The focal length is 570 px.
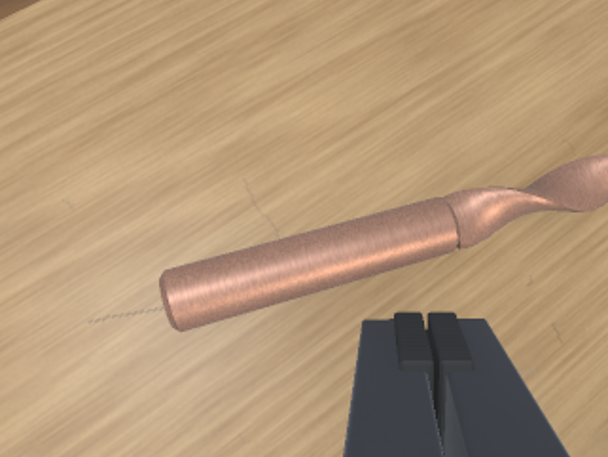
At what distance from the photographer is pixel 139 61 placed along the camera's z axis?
0.117m

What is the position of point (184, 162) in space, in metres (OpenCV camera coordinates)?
(-0.023, -0.013, 0.114)

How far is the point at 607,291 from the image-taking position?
115mm

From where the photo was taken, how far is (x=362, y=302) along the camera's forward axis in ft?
0.364

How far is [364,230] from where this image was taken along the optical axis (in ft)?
0.337

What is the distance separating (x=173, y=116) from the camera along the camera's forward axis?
0.379ft

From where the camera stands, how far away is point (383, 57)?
0.122 metres

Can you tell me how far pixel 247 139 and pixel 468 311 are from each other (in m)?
0.056

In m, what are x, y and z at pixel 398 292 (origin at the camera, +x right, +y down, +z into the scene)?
(0.019, 0.013, 0.112)

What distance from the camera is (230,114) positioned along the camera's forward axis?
117 mm

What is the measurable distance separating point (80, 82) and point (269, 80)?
3.6 centimetres

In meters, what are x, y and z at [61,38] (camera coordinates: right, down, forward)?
(-0.047, -0.037, 0.117)

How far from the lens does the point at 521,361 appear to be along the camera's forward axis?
111mm

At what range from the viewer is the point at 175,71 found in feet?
0.386
